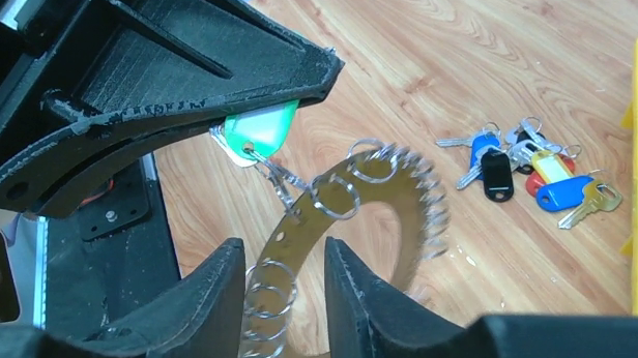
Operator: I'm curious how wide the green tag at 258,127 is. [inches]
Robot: 0.9
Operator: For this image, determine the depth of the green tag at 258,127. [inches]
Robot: 5.9
